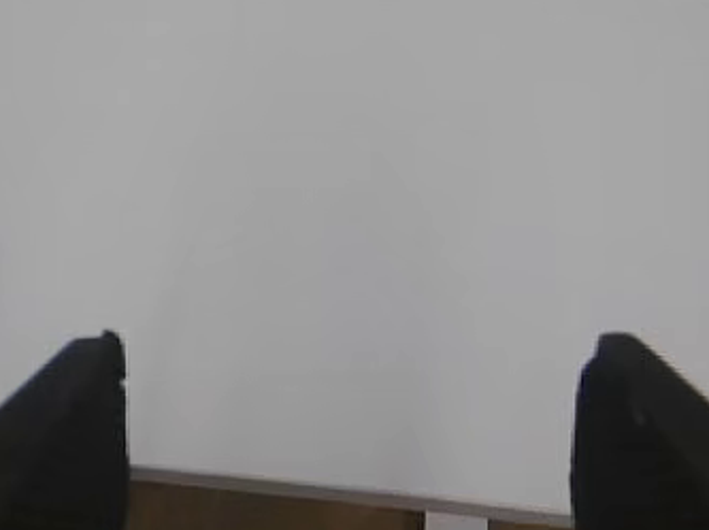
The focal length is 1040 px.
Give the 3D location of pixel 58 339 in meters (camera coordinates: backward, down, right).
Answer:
(-0.345, 0.024, -0.096)

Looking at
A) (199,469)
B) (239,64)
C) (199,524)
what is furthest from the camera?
(199,524)

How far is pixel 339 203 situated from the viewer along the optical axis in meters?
0.379

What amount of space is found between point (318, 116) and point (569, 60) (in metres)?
0.108

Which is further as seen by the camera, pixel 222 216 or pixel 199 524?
pixel 199 524

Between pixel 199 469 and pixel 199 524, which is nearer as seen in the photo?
pixel 199 469

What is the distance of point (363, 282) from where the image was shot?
367 mm

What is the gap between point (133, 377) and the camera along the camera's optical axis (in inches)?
13.50

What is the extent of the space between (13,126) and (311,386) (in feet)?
0.477

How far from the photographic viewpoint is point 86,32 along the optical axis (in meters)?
0.401

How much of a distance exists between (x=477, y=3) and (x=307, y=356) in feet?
0.569

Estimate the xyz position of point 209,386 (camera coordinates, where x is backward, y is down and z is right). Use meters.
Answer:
(-0.345, 0.039, -0.047)

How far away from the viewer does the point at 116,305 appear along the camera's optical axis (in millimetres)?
353

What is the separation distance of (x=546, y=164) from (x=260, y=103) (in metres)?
0.112

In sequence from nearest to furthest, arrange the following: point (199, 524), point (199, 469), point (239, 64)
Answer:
point (199, 469)
point (239, 64)
point (199, 524)

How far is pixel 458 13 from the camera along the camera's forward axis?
1.398ft

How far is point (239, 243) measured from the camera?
368 millimetres

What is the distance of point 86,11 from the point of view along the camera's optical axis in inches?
15.95

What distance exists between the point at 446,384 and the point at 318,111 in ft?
0.379

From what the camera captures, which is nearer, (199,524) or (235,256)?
(235,256)

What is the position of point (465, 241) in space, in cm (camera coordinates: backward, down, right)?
(-37.8, -0.9, 4.0)

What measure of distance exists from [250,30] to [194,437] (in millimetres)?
165

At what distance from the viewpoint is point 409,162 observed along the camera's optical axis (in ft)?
1.281
